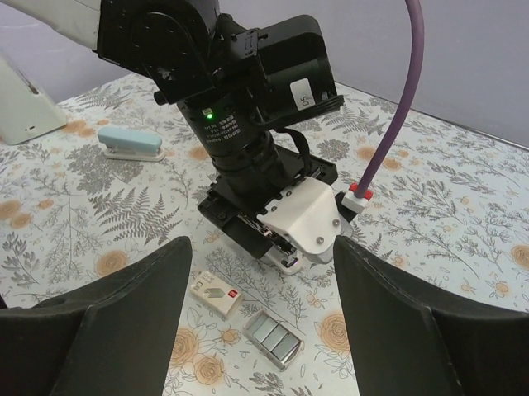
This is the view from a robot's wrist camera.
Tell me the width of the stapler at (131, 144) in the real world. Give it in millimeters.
50 millimeters
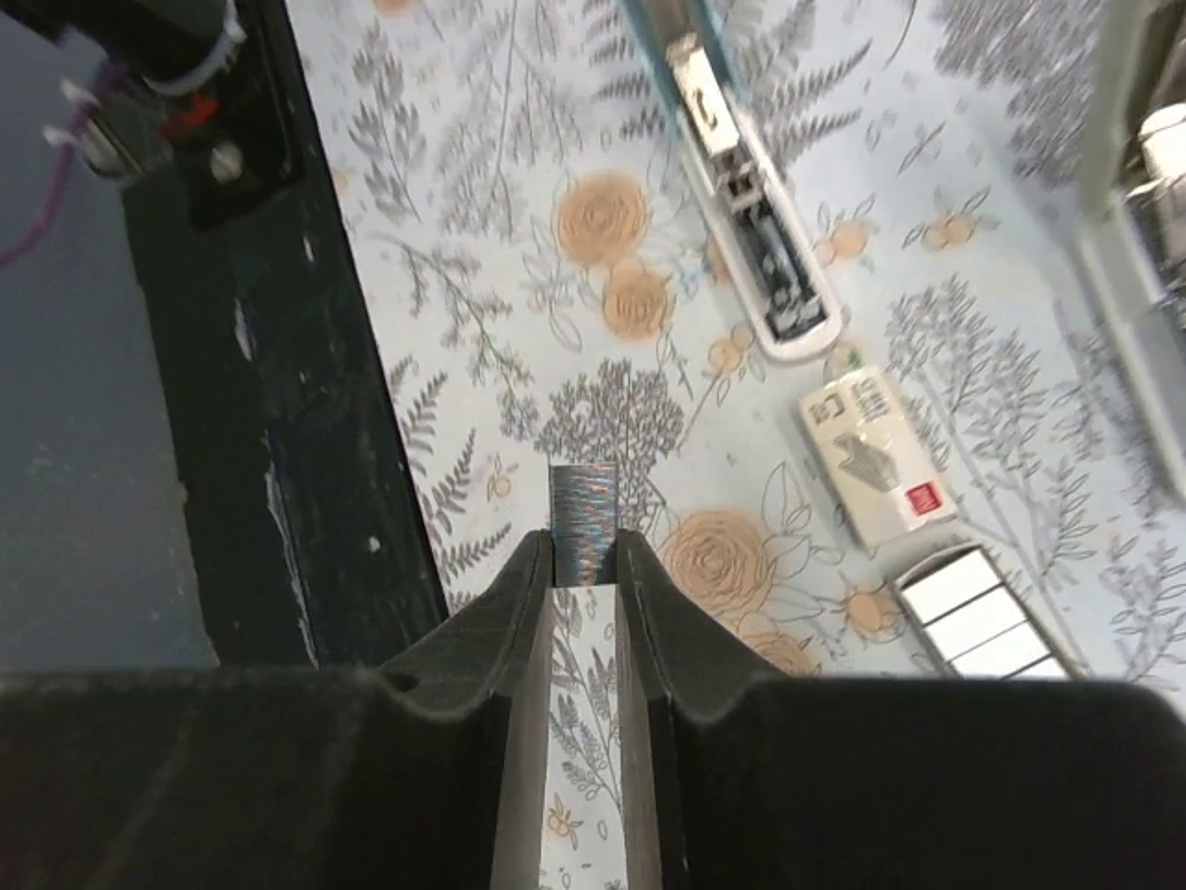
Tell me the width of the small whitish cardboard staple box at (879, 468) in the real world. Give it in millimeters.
30 millimeters
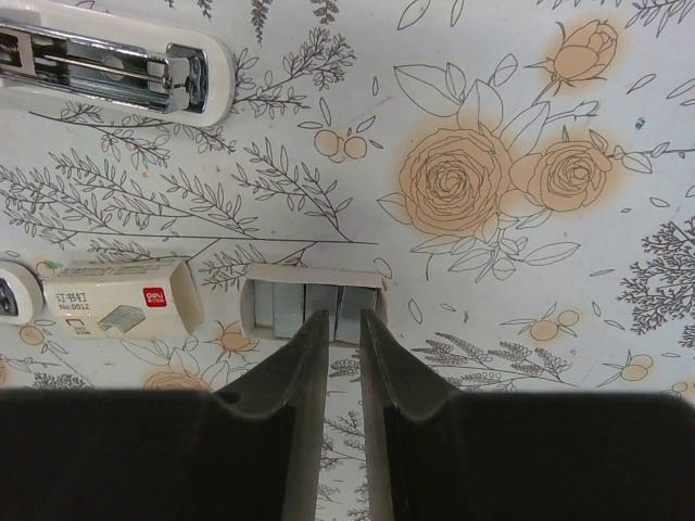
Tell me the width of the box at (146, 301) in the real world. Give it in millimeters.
32 millimeters
